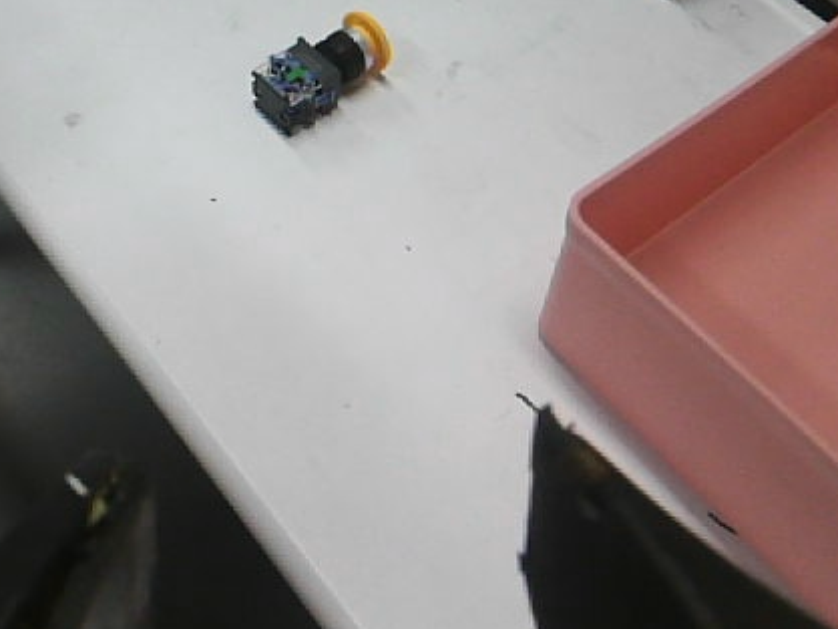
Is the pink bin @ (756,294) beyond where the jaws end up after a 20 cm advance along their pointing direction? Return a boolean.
True
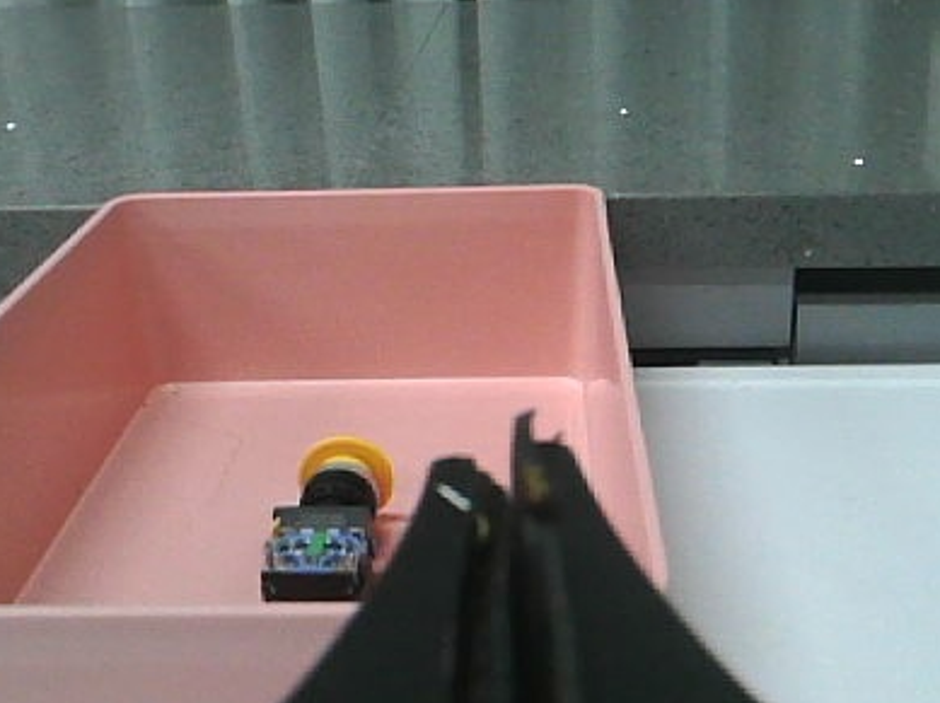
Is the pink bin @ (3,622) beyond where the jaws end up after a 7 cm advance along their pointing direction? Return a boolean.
True
